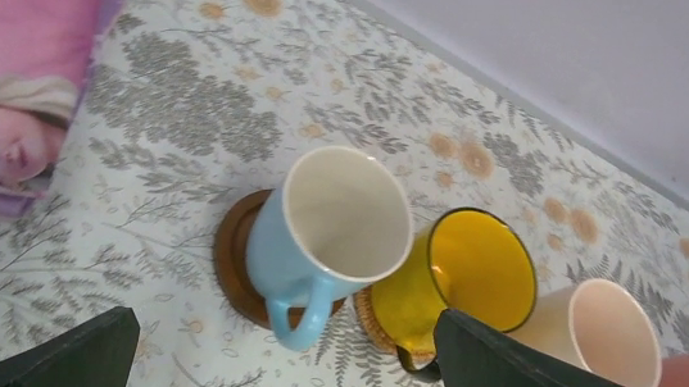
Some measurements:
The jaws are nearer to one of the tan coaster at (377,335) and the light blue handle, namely the light blue handle.
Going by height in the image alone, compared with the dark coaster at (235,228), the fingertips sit lower.
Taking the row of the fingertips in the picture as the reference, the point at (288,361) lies below it.
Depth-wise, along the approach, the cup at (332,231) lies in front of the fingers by 6.2 inches.
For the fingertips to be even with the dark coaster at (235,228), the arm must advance 6.5 inches.
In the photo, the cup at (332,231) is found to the right of the gripper.
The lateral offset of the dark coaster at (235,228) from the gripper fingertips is 1.6 inches to the left.
